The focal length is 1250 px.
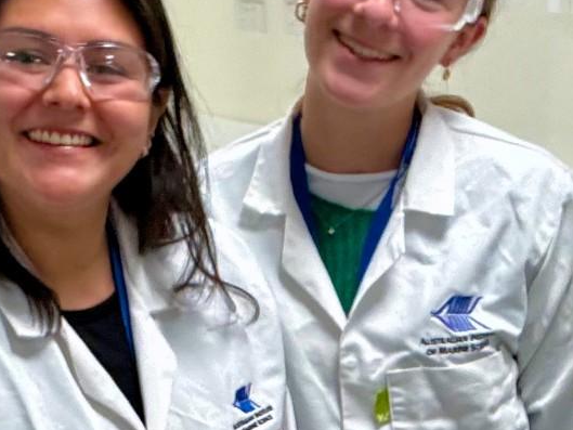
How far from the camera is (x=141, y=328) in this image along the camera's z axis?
1.34 meters

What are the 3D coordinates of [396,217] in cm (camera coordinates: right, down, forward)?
(13, 0, 158)

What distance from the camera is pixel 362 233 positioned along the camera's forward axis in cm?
163

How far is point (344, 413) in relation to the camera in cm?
153

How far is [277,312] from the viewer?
60.1 inches

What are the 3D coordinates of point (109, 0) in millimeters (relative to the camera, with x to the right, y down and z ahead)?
(-188, -227, 1304)

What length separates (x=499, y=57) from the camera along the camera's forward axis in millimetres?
2993

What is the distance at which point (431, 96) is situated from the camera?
5.78 feet

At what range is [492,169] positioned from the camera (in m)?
1.63

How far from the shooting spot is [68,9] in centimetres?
128

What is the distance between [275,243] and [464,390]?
0.29 m

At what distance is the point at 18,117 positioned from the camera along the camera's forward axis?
4.12 feet

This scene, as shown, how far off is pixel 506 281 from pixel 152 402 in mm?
513

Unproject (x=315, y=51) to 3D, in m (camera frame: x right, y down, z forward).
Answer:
(0.03, -0.21, 1.59)

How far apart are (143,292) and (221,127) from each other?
239 cm
